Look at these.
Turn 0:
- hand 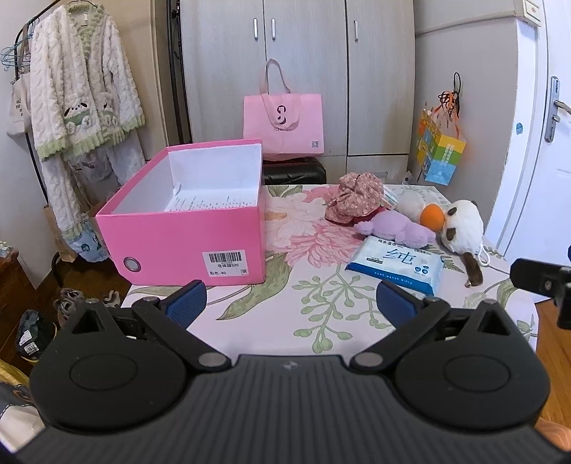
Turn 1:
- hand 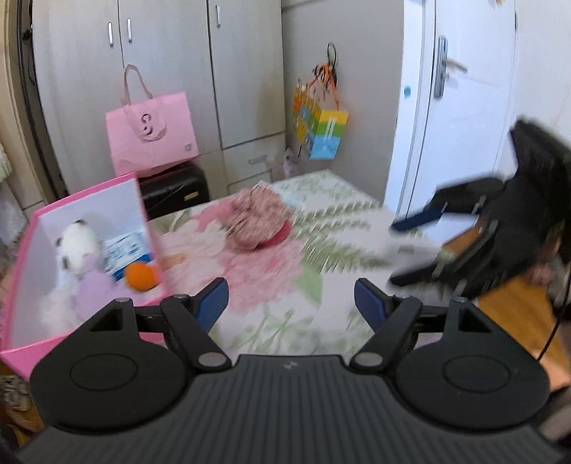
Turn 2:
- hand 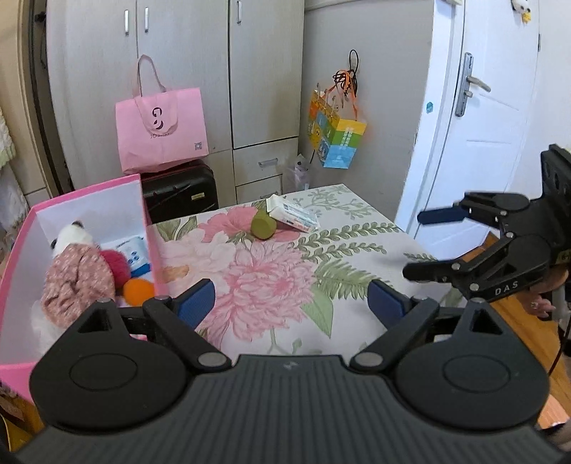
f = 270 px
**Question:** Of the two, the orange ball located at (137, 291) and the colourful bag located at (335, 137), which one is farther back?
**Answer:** colourful bag

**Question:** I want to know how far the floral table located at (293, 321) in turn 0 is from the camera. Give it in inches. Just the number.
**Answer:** 11

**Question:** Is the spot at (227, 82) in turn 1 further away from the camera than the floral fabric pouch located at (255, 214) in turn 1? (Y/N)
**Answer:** Y

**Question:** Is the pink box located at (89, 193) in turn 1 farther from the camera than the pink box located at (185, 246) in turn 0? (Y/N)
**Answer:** Y

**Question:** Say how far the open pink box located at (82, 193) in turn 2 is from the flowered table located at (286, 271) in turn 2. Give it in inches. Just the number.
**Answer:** 13

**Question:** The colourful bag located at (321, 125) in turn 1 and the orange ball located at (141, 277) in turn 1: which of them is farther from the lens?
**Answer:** colourful bag

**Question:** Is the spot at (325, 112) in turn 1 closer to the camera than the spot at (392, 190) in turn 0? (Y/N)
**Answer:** N

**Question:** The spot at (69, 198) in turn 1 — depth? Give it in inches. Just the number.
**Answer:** 13

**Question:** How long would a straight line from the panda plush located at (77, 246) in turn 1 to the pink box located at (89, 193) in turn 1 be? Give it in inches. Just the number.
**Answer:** 4

